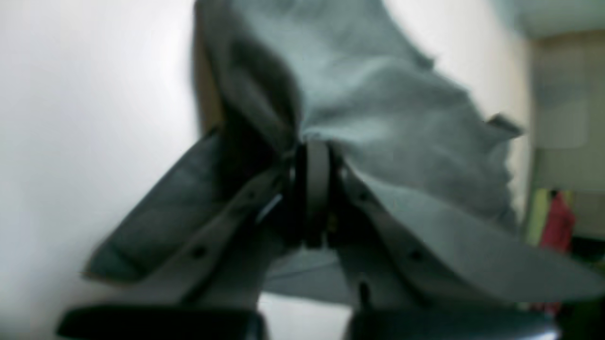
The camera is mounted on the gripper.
Please report the distance between the lens and the spot at pixel (144, 117). Answer: Around 139 millimeters.
So how far away from us is the spot at pixel (569, 92) in this picture? Answer: Around 599 millimeters.
If I'm looking through this camera, how far away is the spot at pixel (481, 68)? Answer: Around 415 millimeters.
